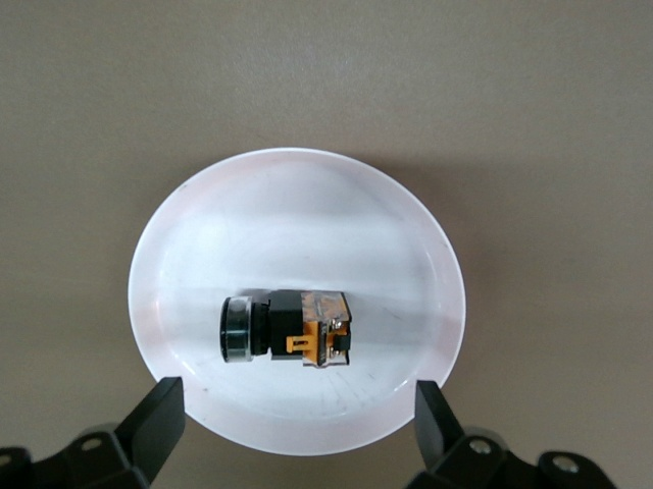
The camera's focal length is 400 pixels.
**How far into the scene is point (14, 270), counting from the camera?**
approximately 0.240m

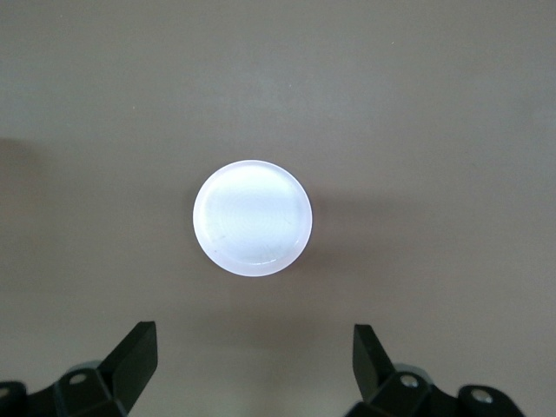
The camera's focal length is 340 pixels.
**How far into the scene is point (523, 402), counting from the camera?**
approximately 0.590m

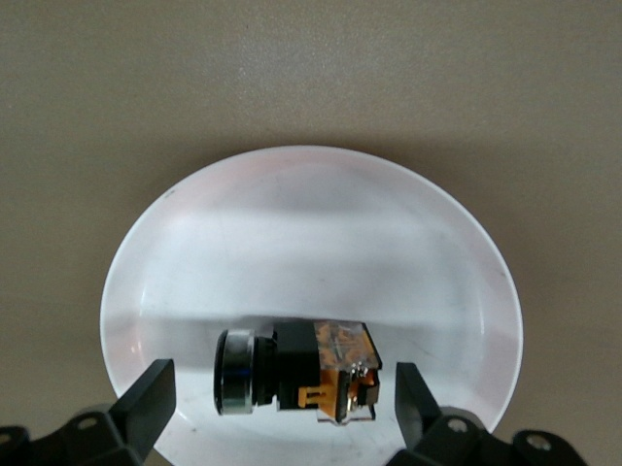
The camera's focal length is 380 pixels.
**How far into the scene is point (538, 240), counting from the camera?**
approximately 0.166m

